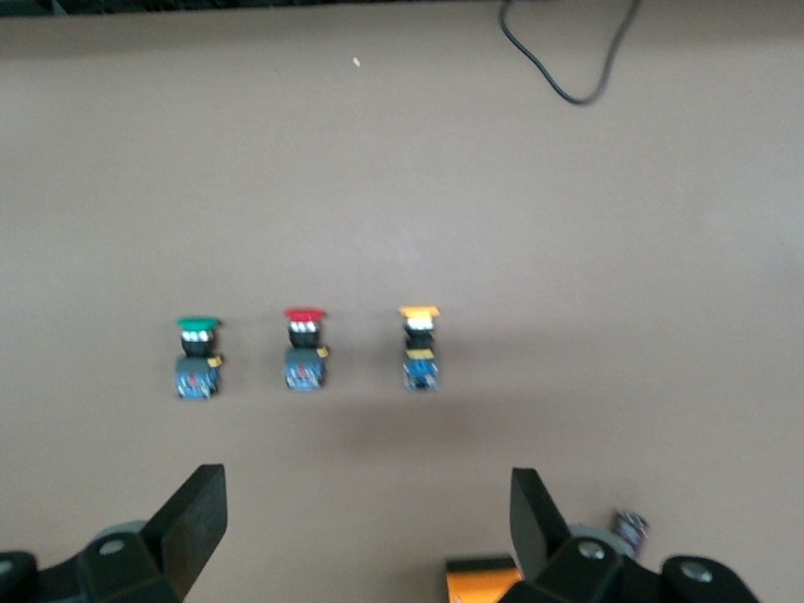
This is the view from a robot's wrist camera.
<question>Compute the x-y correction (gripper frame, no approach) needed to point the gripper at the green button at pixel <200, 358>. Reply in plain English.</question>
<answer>It's 18.8 cm to the left and 3.1 cm down in the gripper's frame.</answer>
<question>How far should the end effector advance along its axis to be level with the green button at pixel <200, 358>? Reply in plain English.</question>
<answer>Looks like 31.4 cm.</answer>
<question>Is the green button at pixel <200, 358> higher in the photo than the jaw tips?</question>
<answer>Yes.</answer>
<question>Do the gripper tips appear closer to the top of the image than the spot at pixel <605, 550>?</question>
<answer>Yes.</answer>
